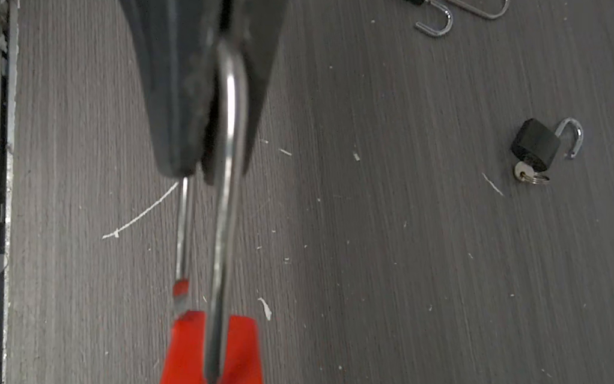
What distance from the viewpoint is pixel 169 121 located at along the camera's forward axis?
0.066m

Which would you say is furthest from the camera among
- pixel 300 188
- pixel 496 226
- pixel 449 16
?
pixel 449 16

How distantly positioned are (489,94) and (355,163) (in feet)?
0.463

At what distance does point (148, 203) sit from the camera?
27.3cm

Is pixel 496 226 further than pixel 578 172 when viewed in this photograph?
No

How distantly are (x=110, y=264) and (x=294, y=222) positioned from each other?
13.7 centimetres

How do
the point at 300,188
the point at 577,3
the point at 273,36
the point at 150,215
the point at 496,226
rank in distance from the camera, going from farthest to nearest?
the point at 577,3, the point at 496,226, the point at 300,188, the point at 150,215, the point at 273,36

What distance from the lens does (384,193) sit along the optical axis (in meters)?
0.344

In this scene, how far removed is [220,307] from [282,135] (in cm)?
26.8

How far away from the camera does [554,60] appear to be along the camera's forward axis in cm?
44.2

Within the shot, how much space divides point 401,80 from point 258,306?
0.707 ft

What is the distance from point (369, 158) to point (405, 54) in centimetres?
9.7

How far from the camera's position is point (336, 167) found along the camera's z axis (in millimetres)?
335

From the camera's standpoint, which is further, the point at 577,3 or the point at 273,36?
the point at 577,3

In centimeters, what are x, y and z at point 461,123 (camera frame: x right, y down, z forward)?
(12.0, -5.0, 38.8)

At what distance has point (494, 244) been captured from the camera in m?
0.367

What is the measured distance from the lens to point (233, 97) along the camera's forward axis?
0.064 metres

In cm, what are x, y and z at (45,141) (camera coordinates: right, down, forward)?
(-18.5, -3.5, 25.8)

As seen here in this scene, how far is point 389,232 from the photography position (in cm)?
33.6

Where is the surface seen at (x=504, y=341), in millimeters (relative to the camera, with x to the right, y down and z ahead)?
(145, 110, 347)

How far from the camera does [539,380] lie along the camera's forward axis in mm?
348

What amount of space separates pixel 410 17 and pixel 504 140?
127 millimetres

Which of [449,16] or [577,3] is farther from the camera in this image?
[577,3]
